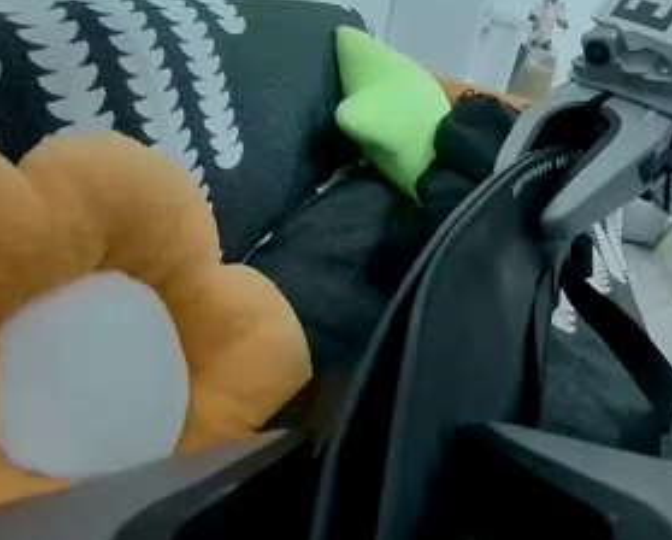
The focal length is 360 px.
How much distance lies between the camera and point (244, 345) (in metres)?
0.252

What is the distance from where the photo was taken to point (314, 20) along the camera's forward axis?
48.4cm

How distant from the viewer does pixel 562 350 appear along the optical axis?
332mm

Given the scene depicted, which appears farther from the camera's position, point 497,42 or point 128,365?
point 497,42

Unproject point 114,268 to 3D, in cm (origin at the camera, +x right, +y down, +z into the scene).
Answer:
(-13.0, 0.0, 20.0)

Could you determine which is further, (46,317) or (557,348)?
(557,348)

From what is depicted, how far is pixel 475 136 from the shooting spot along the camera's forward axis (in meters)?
0.428

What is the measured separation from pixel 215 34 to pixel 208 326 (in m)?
0.272

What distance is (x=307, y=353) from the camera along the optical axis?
0.975 ft

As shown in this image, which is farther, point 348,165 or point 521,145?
point 348,165

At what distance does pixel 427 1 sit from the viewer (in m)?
0.854

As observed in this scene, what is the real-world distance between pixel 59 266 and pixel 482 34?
118.5 centimetres

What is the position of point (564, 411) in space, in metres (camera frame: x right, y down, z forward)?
(0.203, 0.131, 0.281)

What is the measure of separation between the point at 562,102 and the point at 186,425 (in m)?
0.317

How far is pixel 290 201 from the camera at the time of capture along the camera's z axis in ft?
1.520

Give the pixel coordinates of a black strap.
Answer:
(637, 350)

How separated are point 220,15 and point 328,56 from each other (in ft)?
0.754

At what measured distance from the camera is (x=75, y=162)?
0.172 meters
